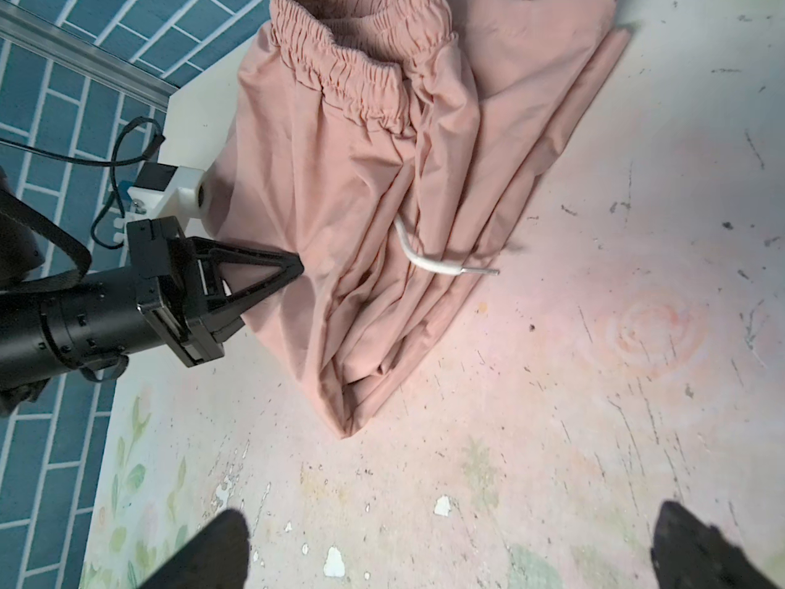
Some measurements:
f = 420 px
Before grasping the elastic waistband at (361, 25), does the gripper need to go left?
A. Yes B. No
A.
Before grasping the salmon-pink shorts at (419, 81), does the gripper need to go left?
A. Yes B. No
A.
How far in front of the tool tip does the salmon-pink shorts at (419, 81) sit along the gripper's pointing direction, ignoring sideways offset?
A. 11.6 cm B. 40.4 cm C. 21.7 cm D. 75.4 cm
C.
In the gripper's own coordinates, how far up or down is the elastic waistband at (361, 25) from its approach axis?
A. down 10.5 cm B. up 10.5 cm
B.
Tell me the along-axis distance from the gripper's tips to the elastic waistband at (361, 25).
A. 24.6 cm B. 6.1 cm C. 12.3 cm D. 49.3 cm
A.
